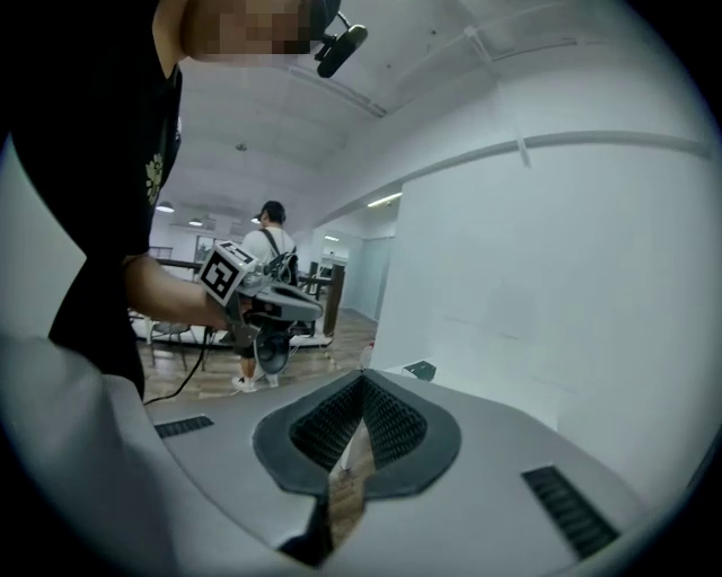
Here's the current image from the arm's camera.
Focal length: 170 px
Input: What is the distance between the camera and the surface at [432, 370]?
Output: About 30.2 inches
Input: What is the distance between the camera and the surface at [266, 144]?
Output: About 115.4 inches
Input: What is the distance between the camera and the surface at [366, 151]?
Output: About 82.3 inches
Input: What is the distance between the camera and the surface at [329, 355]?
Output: About 96.6 inches
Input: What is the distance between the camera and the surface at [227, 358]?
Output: About 70.7 inches
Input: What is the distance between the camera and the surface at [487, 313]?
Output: About 31.5 inches
